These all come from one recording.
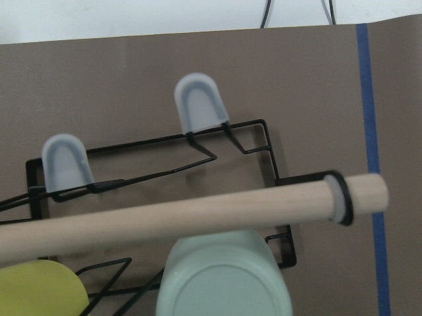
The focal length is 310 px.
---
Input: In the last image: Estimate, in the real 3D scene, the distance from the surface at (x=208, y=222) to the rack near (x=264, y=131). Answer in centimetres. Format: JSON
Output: {"value_cm": 19.6}
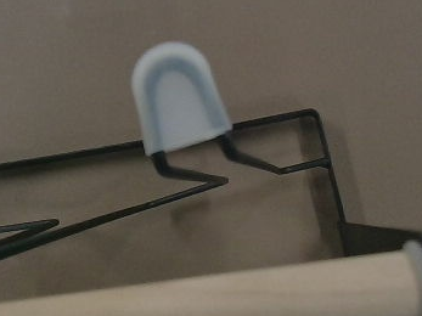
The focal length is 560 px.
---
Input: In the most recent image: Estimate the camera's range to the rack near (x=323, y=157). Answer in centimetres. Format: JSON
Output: {"value_cm": 28.4}
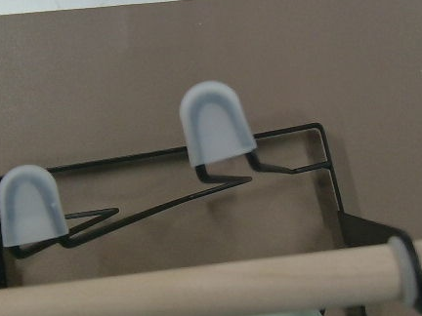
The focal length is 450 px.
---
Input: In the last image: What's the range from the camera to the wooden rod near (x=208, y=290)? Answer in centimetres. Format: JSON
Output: {"value_cm": 11.2}
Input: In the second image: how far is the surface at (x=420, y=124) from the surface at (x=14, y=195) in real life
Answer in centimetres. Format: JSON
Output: {"value_cm": 21.2}
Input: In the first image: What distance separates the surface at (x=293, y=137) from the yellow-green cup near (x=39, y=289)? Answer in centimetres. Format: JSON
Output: {"value_cm": 23.0}
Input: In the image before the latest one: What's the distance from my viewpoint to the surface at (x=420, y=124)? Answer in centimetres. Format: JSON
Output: {"value_cm": 28.0}
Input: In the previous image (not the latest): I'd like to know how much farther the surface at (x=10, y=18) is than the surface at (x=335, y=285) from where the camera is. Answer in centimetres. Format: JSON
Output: {"value_cm": 21.1}
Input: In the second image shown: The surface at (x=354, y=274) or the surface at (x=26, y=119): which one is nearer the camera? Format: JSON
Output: {"value": "surface at (x=354, y=274)"}
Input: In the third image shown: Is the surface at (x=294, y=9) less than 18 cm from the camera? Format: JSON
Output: {"value": false}
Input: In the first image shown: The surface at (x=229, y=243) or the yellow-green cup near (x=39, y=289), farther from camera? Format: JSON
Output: {"value": "yellow-green cup near (x=39, y=289)"}
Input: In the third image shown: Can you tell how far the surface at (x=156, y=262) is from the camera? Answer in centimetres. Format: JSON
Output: {"value_cm": 29.7}
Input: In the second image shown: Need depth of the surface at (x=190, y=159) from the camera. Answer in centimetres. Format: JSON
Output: {"value_cm": 29.1}
